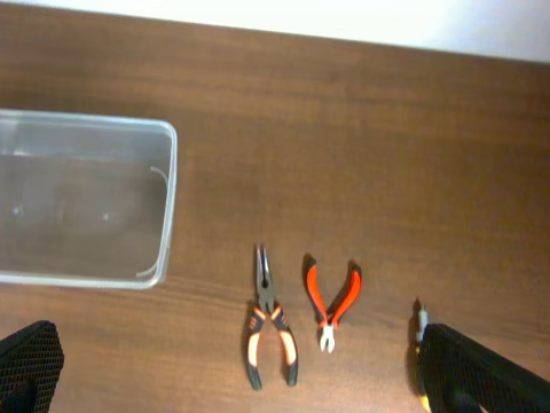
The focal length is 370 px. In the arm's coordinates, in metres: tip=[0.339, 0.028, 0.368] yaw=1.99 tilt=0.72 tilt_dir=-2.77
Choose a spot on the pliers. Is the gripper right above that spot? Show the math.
Pliers: pixel (267, 308)
Where the gripper would land: (227, 320)
Gap right in the image ≈ 0.049 m
Gap up in the image ≈ 0.015 m
Image right, in the arm's axes = (cos(yaw), sin(yaw)) = (cos(1.99), sin(1.99)) = (-0.407, 0.913)
Image up, in the arm's axes = (-sin(yaw), cos(yaw)) = (-0.913, -0.407)
Move = gap right · image right + gap up · image up = 0.049 · (-0.407, 0.913) + 0.015 · (-0.913, -0.407) = (-0.034, 0.039) m
Goal = tip + move = (0.339, 0.028) + (-0.034, 0.039) = (0.305, 0.067) m
Distance to move = √((-0.034)² + 0.039²) = 0.052 m
Lined up (within 0.02 m)? 0.052 ≥ 0.02, so no
